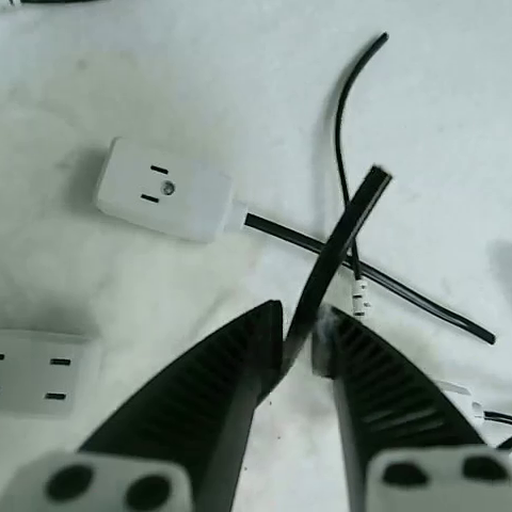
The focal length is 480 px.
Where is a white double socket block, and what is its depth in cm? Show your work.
Position in the image: (26, 369)
Endpoints: (26, 418), (32, 330)
Apparent size = √((32 − 26)² + (418 − 330)²) = 88 px
Actual size ≈ 3.2 cm
Depth = focal length × actual size ÷ apparent size = 480 × 3.2 ÷ 88 = 17.5 cm
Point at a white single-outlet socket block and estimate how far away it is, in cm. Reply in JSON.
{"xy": [165, 193], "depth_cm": 19.5}
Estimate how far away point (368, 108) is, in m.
0.243
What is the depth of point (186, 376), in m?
0.102
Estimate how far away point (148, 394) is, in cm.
9.6
